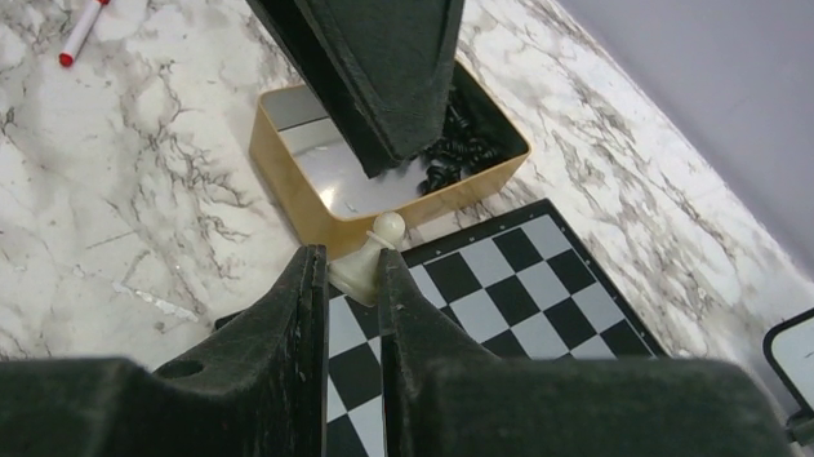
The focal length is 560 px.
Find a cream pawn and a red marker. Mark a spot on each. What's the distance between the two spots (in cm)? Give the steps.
Cream pawn: pixel (372, 248), depth ≈ 14.3 cm
Red marker: pixel (87, 21), depth ≈ 43.4 cm
Difference across the image ≈ 26.7 cm
Depth difference = 43.4 - 14.3 = 29.1 cm
Total distance = √(difference across the image² + depth difference²) = √(26.7² + 29.1²) = 39.5 cm
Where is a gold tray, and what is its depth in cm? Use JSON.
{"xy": [292, 183], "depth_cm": 37.1}
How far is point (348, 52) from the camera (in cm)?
12.0
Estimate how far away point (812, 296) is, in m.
0.518
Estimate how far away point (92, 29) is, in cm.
43.9
